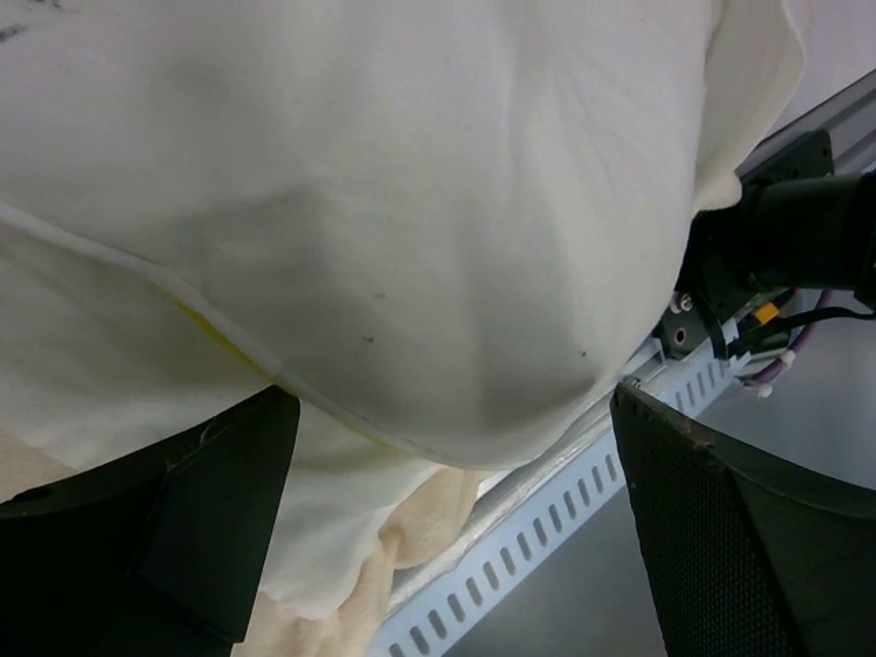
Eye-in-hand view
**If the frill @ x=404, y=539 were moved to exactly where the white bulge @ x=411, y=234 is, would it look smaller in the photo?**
no

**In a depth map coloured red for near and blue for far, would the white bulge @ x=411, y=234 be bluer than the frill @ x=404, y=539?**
no

